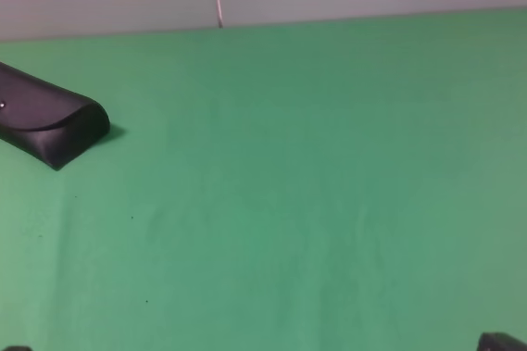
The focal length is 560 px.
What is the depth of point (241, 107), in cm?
56.2
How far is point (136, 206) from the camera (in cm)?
49.1
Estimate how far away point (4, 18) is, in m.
0.654
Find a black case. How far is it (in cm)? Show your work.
Location: (48, 120)
Endpoints: (18, 146), (46, 83)
Span in the image = √((46 − 18)² + (146 − 83)²) = 69 px
Physical span ≈ 6.8 cm
Depth = focal length × physical span ÷ span in the image = 560 × 6.8 ÷ 69 = 55.2 cm
